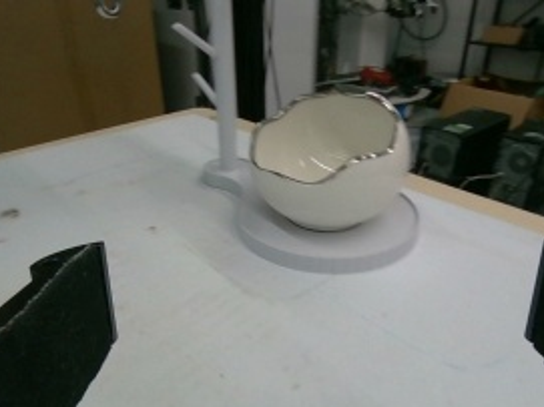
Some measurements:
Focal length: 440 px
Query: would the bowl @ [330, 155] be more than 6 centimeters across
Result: yep
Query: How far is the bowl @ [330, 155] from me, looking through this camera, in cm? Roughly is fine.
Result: 42
